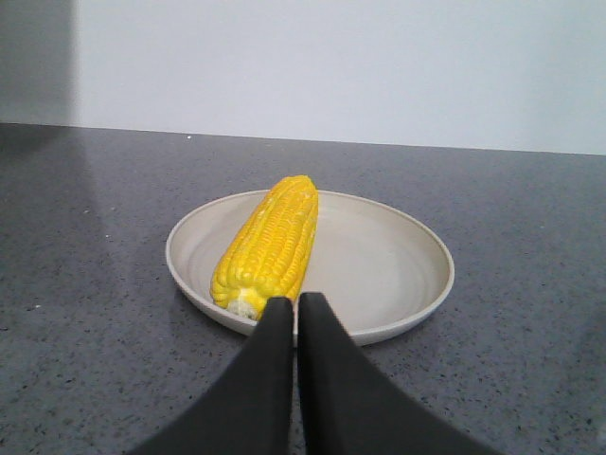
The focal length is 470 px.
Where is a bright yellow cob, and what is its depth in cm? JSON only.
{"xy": [261, 265], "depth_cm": 26.9}
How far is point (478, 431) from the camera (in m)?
0.210
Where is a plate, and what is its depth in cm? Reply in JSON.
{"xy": [382, 269], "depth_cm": 31.9}
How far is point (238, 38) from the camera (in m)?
0.591
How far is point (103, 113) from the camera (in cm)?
62.7
